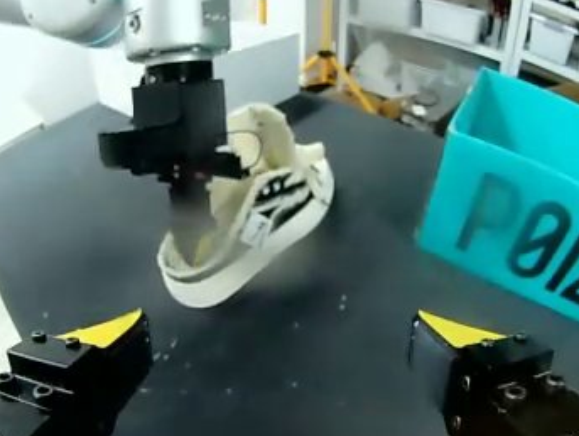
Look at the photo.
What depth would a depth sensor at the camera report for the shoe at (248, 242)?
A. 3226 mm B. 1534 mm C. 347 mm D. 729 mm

C. 347 mm

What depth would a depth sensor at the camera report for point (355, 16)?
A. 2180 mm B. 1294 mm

A. 2180 mm

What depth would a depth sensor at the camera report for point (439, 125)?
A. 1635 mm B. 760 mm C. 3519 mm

A. 1635 mm

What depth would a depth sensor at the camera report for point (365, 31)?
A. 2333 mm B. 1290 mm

A. 2333 mm

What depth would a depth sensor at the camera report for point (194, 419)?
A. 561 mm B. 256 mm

B. 256 mm

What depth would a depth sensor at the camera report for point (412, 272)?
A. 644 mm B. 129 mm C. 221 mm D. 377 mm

D. 377 mm

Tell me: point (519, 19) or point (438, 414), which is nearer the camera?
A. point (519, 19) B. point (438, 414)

B. point (438, 414)

